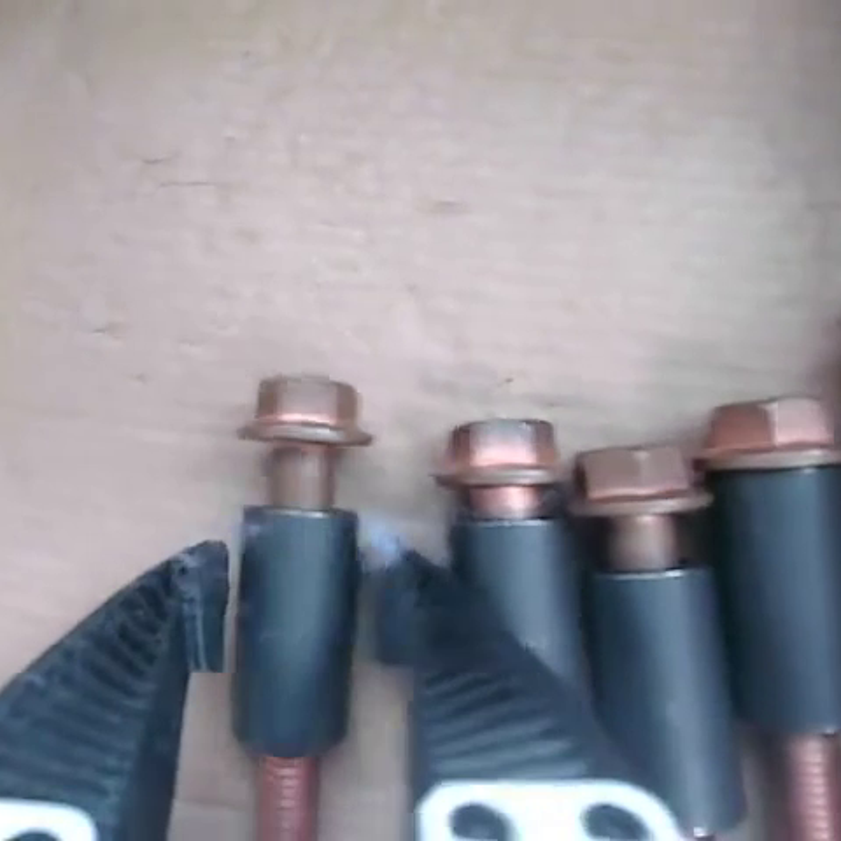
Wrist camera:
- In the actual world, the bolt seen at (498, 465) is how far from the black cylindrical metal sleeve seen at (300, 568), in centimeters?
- roughly 3.4 centimeters
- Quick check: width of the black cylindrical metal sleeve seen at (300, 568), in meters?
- roughly 0.018 meters
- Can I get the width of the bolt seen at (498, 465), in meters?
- roughly 0.018 meters
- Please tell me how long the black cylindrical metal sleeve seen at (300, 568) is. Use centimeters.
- roughly 3.7 centimeters
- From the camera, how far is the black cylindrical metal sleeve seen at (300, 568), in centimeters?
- roughly 12.2 centimeters
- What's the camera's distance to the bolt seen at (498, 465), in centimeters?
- roughly 11.8 centimeters
